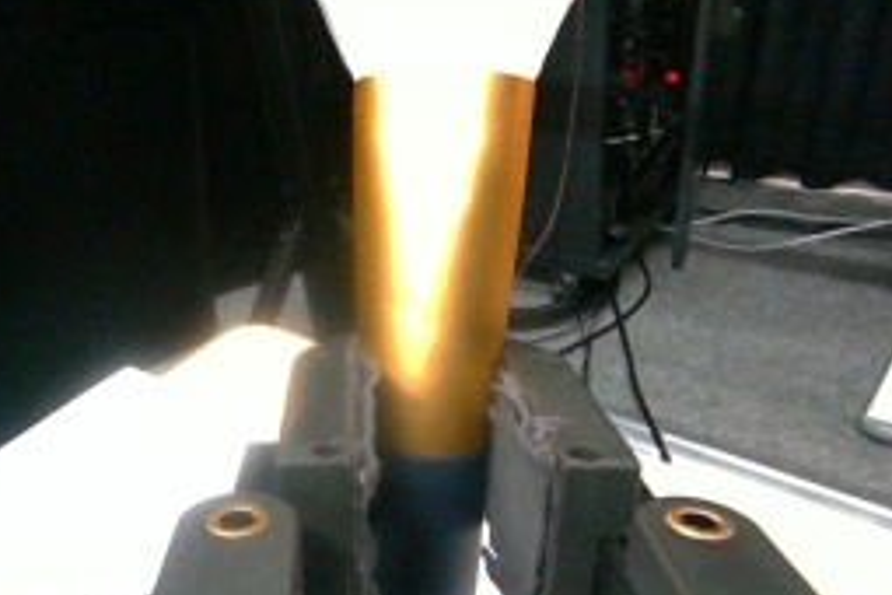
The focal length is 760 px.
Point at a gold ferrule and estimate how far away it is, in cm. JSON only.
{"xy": [439, 120], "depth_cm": 8.3}
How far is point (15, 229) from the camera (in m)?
0.766
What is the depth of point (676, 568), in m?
0.064
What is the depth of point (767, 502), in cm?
33.6
